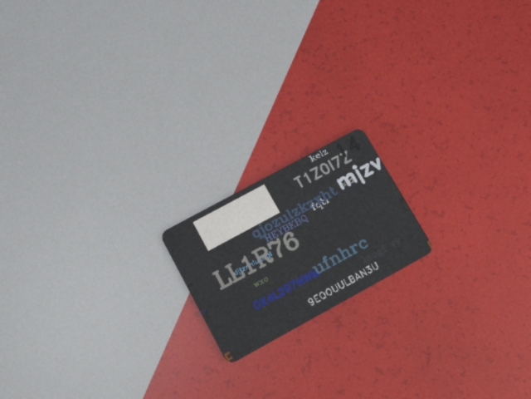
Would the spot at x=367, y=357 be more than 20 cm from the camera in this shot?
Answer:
yes
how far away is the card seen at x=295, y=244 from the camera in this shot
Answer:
30.0 cm
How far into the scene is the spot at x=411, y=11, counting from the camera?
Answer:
32.2 cm
